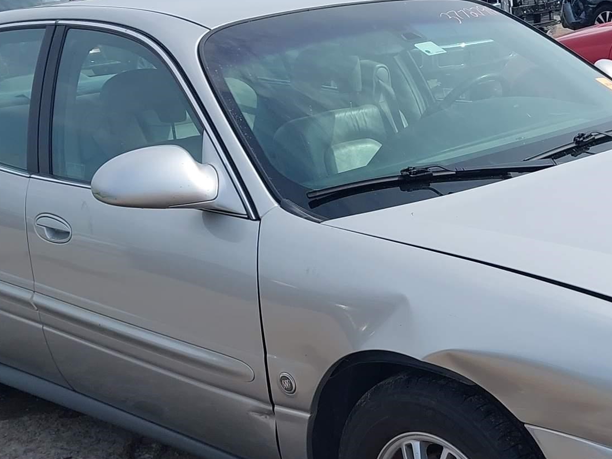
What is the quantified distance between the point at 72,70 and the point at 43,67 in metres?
0.16

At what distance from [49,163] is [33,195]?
122 millimetres

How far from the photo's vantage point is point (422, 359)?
261 centimetres

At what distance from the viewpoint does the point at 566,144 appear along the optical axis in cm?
342

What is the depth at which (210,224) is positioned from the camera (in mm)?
3223

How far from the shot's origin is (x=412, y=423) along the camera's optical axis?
2678mm

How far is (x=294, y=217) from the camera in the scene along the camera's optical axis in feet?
10.00

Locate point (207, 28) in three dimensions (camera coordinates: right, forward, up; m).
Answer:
(-0.30, 3.60, 0.63)

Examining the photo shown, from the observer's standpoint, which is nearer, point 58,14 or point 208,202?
point 208,202

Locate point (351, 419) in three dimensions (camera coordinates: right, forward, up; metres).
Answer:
(0.12, 2.87, -0.50)

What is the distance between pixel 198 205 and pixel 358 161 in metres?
0.48

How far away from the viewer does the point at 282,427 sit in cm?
312

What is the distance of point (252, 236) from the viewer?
310 cm

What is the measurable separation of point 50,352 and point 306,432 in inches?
52.3

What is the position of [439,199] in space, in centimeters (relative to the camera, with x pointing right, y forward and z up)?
(37, 303, 8)

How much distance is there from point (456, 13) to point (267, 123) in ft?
3.66

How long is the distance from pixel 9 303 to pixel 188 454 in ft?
2.78

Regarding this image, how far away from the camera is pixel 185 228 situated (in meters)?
3.30

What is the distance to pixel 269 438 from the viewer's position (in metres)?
3.19

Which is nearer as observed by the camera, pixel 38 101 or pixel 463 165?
pixel 463 165
